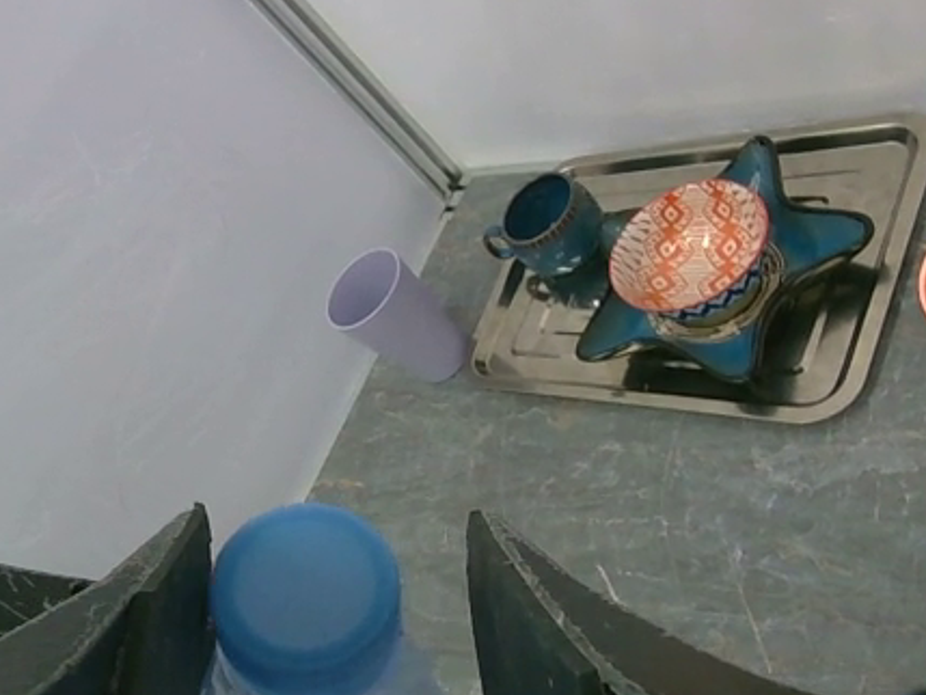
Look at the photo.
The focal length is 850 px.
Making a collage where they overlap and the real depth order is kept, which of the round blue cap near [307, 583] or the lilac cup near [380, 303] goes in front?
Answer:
The round blue cap
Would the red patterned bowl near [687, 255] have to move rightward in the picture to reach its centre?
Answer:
No
